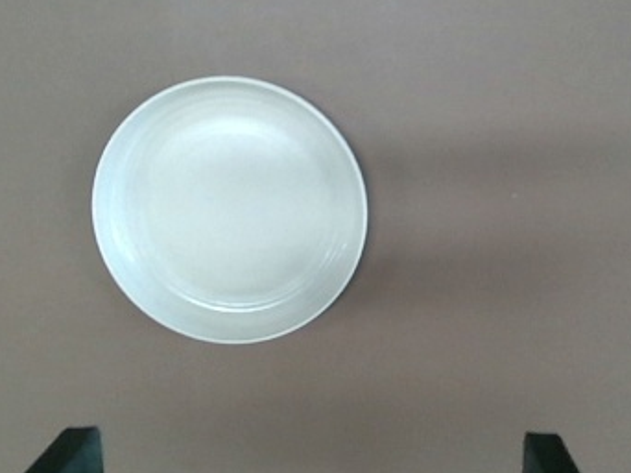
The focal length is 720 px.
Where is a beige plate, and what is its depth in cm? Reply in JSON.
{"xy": [227, 211], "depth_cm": 53.7}
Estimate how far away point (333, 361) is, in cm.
56.5
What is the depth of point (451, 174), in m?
0.533
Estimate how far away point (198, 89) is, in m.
0.505
